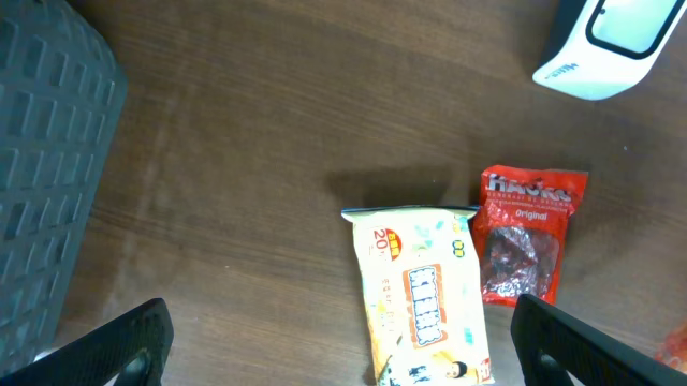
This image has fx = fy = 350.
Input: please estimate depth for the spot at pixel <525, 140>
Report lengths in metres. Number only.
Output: 0.392
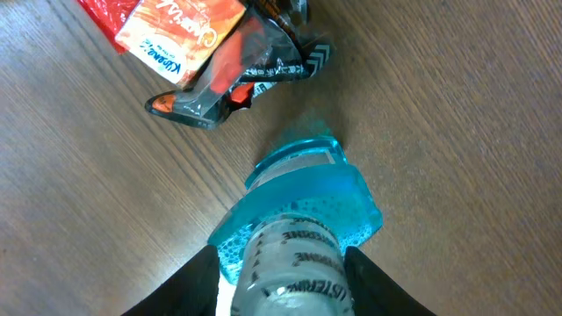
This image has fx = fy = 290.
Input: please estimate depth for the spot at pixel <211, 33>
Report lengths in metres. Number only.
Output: 0.194
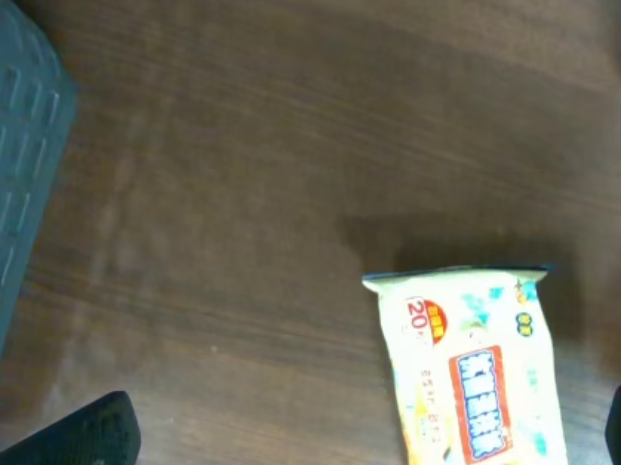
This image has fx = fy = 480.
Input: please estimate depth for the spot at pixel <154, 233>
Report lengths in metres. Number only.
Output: 0.381
